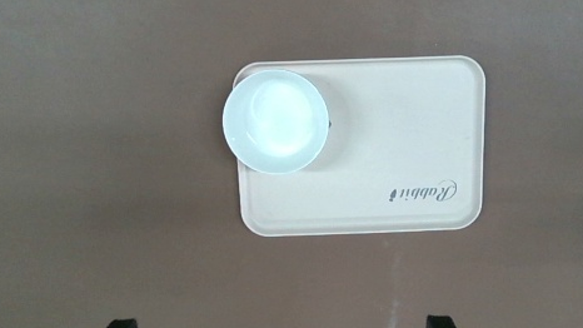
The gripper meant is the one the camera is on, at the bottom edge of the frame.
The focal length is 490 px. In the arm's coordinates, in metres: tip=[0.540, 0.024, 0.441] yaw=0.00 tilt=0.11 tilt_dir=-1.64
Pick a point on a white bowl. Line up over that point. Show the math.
White bowl: at (277, 112)
Where the gripper would land: (309, 124)
Error right in the picture ≈ -0.038 m
Error up in the picture ≈ 0.015 m
Picture right, in the arm's axes = (cos(yaw), sin(yaw)) = (cos(0.00), sin(0.00)) = (1.000, 0.000)
Picture up, in the arm's axes = (-sin(yaw), cos(yaw)) = (0.000, 1.000)
Move = error right × picture right + error up × picture up = -0.038 × (1.000, 0.000) + 0.015 × (0.000, 1.000) = (-0.038, 0.015) m
Target = tip + move = (0.540, 0.024) + (-0.038, 0.015) = (0.502, 0.039) m
Length of the move = √((-0.038)² + 0.015²) = 0.041 m
Lined up already (within 0.02 m)? 0.041 ≥ 0.02, so no
